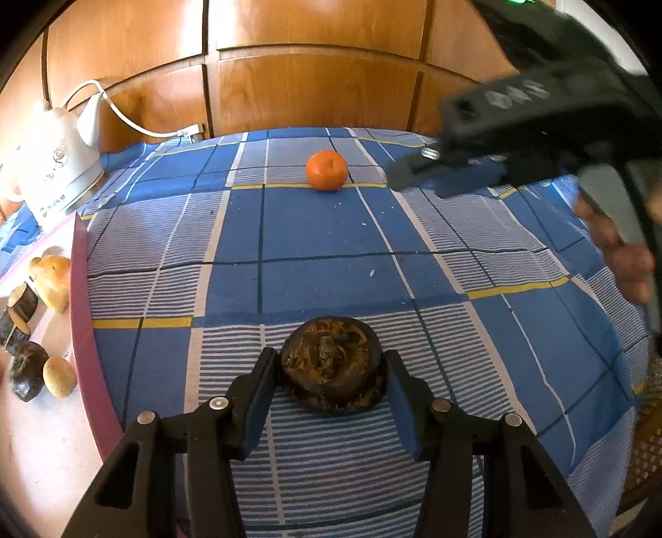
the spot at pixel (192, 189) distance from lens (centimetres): 23
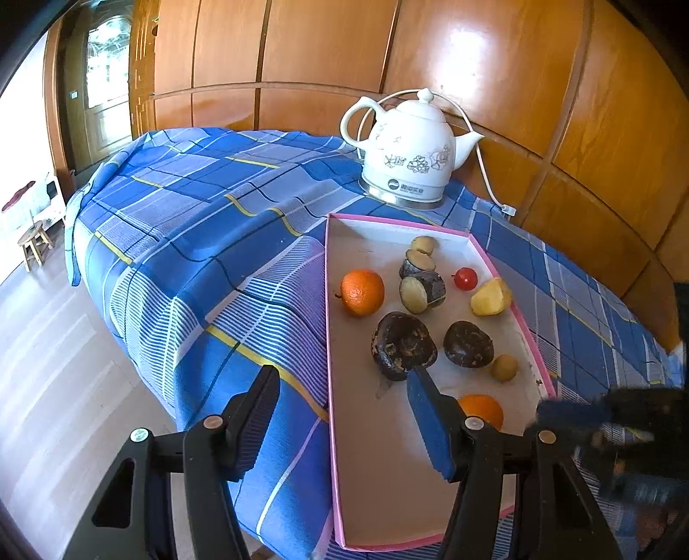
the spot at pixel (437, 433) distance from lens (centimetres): 8
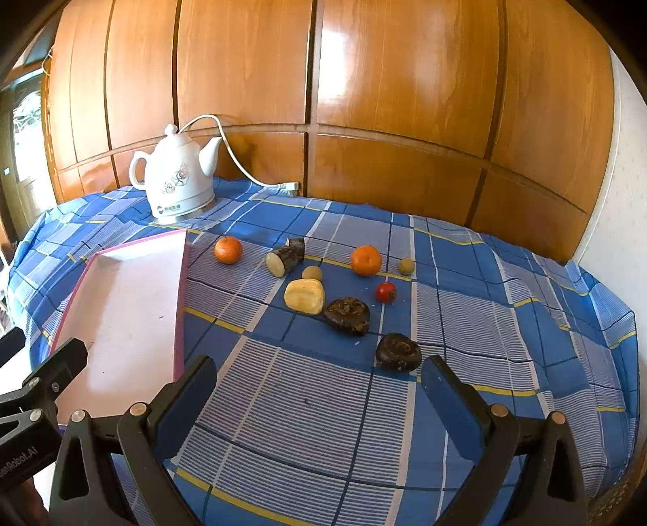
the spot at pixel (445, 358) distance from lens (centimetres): 24
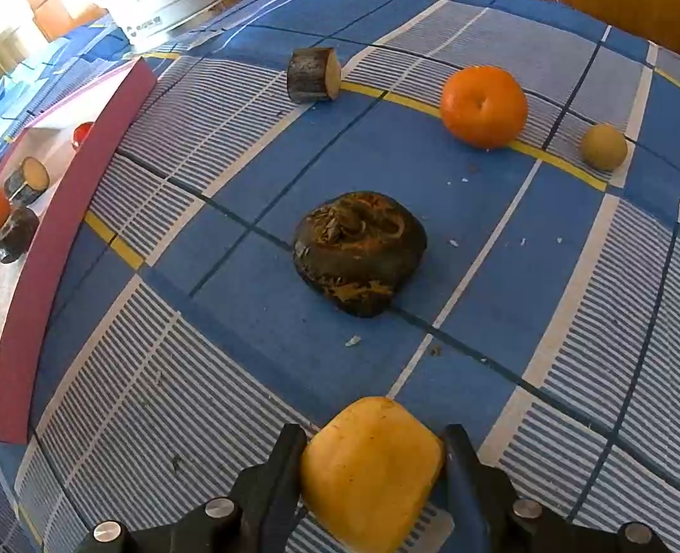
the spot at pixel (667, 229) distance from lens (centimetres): 13
